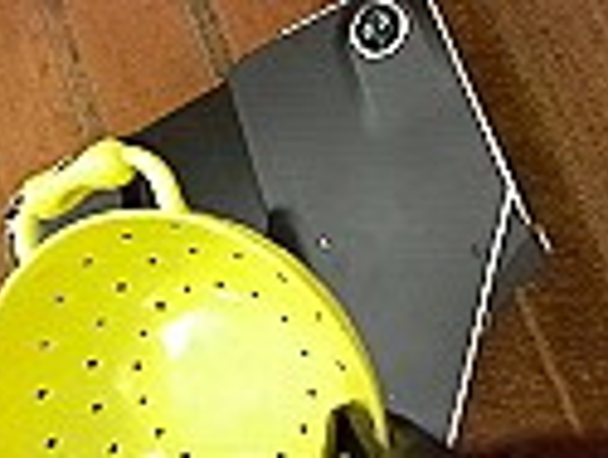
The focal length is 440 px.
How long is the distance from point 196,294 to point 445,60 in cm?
35.9

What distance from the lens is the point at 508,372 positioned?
65.4 cm

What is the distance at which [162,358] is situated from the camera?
148 mm

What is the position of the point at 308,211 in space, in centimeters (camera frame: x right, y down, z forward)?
(0.5, -1.7, 44.8)

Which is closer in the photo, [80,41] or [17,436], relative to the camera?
[17,436]

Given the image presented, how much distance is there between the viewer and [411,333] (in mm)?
396

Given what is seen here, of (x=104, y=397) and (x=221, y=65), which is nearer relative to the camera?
(x=104, y=397)

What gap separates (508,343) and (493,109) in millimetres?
344

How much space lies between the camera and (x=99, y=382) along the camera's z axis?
0.143m

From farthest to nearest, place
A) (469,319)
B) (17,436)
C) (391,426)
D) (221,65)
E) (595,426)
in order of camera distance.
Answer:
(221,65) > (595,426) > (469,319) > (17,436) > (391,426)

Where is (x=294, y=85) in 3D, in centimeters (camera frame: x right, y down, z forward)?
(-1.0, -15.0, 45.9)

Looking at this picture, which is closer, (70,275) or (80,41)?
(70,275)

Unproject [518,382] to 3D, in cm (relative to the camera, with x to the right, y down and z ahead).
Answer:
(31.3, 22.5, 64.9)

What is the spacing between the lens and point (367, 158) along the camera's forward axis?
1.415 feet

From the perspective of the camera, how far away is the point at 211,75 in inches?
32.06

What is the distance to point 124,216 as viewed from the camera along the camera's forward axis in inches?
4.92

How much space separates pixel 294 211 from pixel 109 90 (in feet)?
2.130

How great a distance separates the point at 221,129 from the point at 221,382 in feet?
1.335

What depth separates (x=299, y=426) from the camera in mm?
141

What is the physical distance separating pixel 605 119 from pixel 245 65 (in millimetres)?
491

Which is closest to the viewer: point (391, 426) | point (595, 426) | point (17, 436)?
point (391, 426)

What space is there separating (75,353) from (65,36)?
1013 mm

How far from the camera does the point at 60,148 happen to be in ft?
3.117
